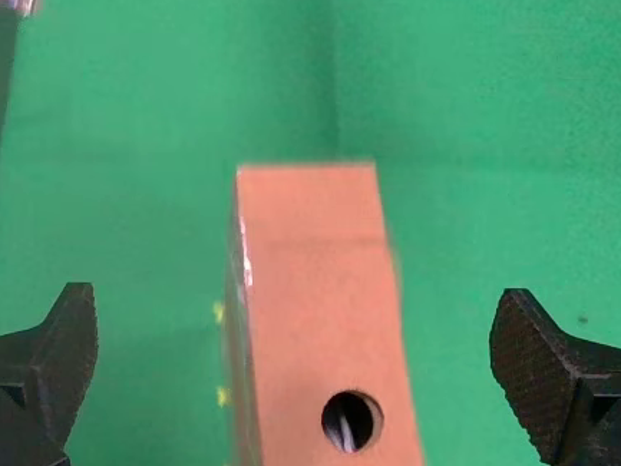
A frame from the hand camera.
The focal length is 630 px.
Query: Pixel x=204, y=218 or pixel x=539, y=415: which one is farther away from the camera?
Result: pixel x=204, y=218
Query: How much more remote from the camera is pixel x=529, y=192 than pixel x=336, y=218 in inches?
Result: 11.4 inches
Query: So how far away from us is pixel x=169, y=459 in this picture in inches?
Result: 16.3 inches
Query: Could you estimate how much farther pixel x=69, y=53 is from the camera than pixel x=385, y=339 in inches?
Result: 11.9 inches
